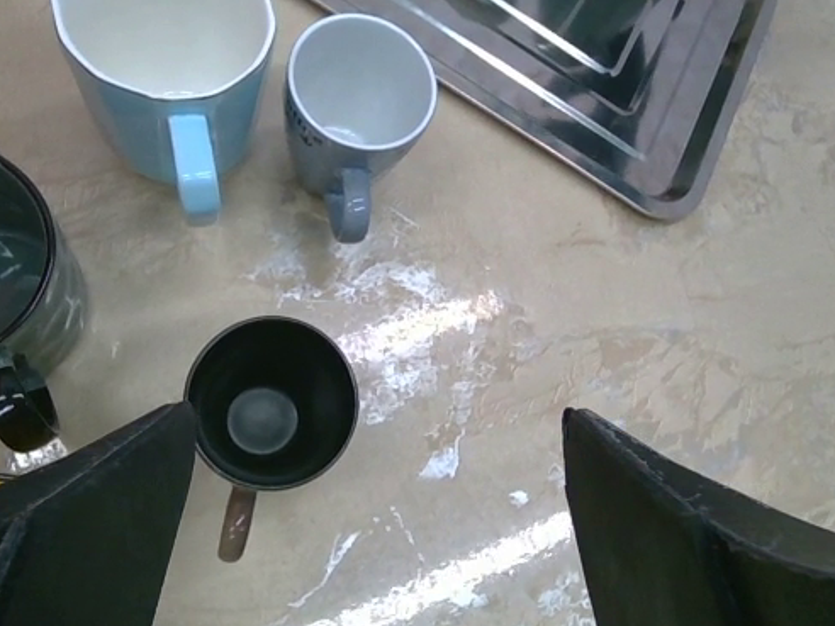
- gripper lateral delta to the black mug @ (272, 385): left by 6.1 centimetres
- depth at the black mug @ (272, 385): 32.8 centimetres
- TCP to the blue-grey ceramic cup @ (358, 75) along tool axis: 22.9 centimetres
